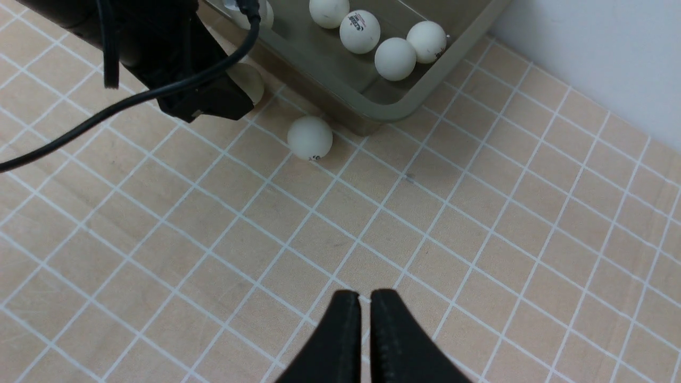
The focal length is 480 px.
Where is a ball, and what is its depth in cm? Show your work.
Pixel: (360, 28)
Endpoints: (339, 32), (380, 32)
Span in the image = 380 − 339 = 41 px
Physical span ≈ 4.0 cm
Depth = focal length × physical span ÷ span in the image = 480 × 4.0 ÷ 41 = 46.8 cm
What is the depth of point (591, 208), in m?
0.464
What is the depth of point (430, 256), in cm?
42.1
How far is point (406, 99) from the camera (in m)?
0.371
